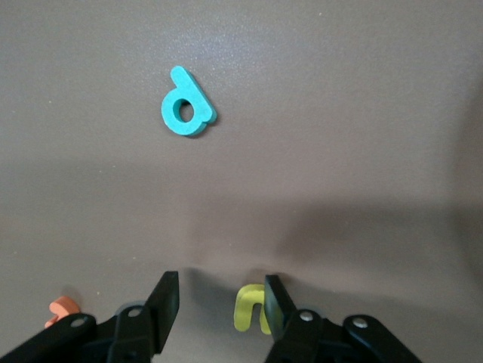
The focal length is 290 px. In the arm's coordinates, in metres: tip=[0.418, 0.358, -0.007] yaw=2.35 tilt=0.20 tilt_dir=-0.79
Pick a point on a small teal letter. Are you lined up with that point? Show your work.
Small teal letter: pixel (186, 91)
Where the gripper would land: (225, 286)
Gap right in the image: about -0.015 m
Gap up in the image: about 0.107 m
Image right, in the arm's axes = (cos(yaw), sin(yaw)) = (cos(2.35), sin(2.35)) = (-0.703, 0.711)
Image up, in the arm's axes = (-sin(yaw), cos(yaw)) = (-0.711, -0.703)
Move = gap right * image right + gap up * image up = -0.015 * (-0.703, 0.711) + 0.107 * (-0.711, -0.703) = (-0.066, -0.086) m
Goal = tip + move = (0.418, 0.358) + (-0.066, -0.086) = (0.352, 0.272) m
Length of the move = sqrt((-0.066)^2 + (-0.086)^2) = 0.108 m
Lined up (within 0.02 m)? 0.108 >= 0.02, so no
